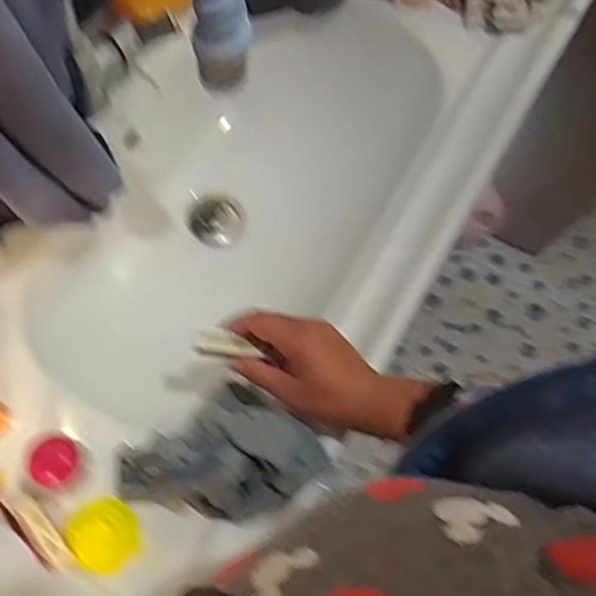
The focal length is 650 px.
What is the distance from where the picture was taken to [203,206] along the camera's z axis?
31.72 inches

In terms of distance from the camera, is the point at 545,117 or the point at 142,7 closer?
the point at 142,7

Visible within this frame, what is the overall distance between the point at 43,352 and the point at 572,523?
51.2 cm

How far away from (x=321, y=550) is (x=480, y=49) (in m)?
0.641

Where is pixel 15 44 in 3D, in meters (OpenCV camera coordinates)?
(-0.169, -0.151, 0.370)

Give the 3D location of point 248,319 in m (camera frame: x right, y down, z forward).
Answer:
(-0.044, 0.018, 0.557)

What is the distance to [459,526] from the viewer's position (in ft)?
0.801

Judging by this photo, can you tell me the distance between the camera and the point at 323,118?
0.767 meters

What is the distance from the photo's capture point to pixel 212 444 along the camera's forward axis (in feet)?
1.779

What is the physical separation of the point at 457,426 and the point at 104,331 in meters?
0.458

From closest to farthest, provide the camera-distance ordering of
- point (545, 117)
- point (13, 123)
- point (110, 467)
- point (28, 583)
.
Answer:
point (13, 123), point (28, 583), point (110, 467), point (545, 117)

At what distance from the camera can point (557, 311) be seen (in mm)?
1489

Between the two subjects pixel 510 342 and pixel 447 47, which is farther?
pixel 510 342

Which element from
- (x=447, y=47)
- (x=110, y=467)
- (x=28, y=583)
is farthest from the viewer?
(x=447, y=47)

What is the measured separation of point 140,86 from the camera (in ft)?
2.337

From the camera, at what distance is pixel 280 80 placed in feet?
2.523

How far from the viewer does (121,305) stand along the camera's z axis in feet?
2.384

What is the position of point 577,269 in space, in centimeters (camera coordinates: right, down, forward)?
(59.8, -6.1, 153.3)

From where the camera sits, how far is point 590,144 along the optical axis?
132.2 centimetres

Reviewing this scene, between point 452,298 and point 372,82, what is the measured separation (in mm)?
806

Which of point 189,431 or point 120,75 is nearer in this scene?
point 189,431

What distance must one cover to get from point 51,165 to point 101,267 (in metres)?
0.225

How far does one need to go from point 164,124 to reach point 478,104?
0.344m
